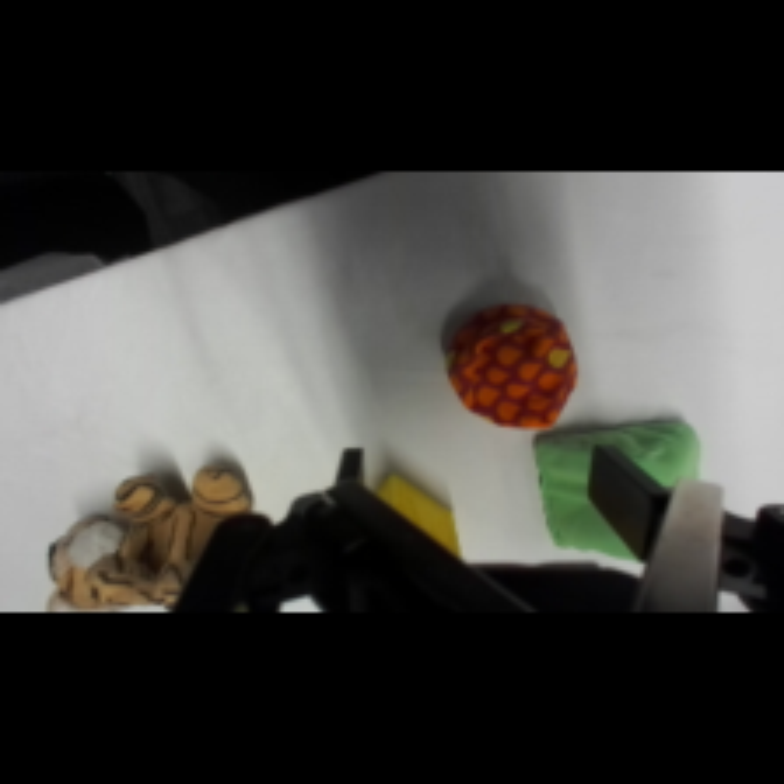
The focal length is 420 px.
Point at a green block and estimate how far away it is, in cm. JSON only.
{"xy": [565, 491], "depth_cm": 27.7}
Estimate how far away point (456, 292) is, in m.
0.262
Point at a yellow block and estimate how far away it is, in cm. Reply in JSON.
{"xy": [421, 509], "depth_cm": 28.3}
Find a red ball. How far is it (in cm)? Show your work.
Position in the image: (512, 365)
Edge pixels: (449, 367), (575, 367)
Size in pixels = 575 − 449 = 126 px
Physical size ≈ 6.9 cm
Depth = focal length × physical size ÷ size in pixels = 420 × 6.9 ÷ 126 = 23.0 cm
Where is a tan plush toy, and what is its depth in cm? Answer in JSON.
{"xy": [148, 533], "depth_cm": 27.8}
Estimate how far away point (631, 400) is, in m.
0.275
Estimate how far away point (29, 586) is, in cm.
33.0
